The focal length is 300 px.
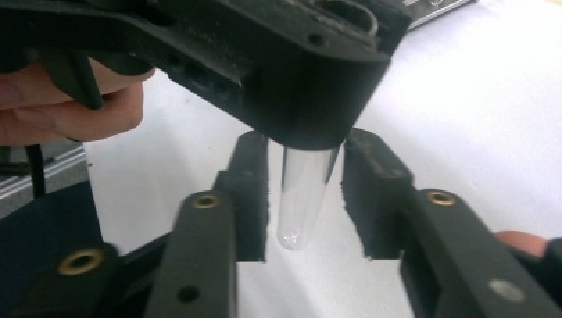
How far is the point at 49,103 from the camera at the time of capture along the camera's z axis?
0.112 metres

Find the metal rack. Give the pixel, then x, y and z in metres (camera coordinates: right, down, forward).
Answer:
(444, 4), at (0.178, -0.167, 0.322)

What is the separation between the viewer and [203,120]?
28.1 cm

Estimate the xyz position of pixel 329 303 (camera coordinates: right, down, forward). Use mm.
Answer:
(29, 86, 179)

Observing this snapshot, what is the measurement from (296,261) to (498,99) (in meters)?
0.220

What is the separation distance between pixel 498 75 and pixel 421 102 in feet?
0.264

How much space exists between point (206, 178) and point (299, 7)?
194 mm

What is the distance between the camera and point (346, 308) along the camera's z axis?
17.6 centimetres

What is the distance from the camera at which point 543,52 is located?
0.923 ft

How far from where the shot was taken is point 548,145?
0.223 m

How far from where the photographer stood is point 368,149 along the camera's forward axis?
0.296 feet

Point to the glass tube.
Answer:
(304, 192)

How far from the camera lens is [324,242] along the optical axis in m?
0.201

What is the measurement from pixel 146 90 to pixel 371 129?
23.2 centimetres

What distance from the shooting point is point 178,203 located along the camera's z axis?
0.762 ft

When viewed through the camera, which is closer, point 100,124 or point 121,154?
point 100,124

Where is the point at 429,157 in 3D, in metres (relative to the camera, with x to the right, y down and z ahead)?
(0.114, -0.001, 0.229)

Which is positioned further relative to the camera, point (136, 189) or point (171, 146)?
point (171, 146)

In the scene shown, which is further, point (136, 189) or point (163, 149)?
point (163, 149)
